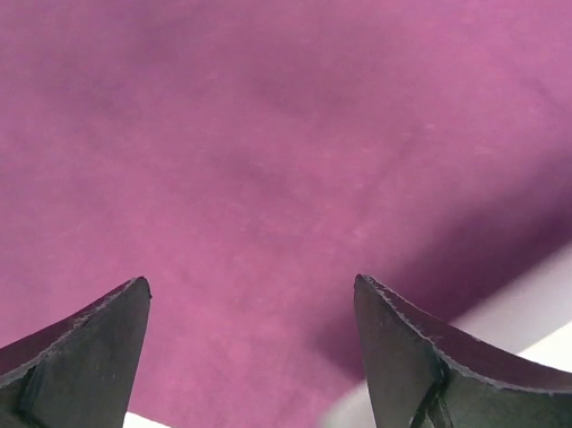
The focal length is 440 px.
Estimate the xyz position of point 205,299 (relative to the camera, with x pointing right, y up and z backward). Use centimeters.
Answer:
(-4.7, -5.0, -25.4)

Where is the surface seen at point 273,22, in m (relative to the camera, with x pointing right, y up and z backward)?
(-0.006, 0.082, -0.187)

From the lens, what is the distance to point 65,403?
0.284ft

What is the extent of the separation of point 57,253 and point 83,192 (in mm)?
42

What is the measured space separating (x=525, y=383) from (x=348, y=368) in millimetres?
232

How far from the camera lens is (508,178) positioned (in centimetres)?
22.4

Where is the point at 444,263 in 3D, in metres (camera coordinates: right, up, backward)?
(0.088, -0.028, -0.247)

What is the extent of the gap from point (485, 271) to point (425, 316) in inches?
6.47

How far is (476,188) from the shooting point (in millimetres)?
226

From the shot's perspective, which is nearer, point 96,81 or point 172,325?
point 96,81

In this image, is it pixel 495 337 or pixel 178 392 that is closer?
pixel 495 337

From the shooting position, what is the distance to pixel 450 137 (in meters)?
0.213

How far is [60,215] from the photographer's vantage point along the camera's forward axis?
0.225 meters

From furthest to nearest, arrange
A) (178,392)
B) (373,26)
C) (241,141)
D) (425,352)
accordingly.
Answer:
(178,392)
(241,141)
(373,26)
(425,352)

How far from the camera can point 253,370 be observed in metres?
0.281

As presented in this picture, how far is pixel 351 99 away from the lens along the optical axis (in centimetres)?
20.3

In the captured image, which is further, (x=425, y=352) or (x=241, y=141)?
(x=241, y=141)

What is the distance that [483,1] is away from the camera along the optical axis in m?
0.186

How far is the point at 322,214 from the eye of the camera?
23.0 cm

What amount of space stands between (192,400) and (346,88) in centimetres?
22.2

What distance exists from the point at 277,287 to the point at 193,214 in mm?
64

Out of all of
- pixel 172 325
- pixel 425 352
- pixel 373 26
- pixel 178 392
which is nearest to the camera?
pixel 425 352

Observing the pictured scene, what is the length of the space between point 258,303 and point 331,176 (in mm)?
88
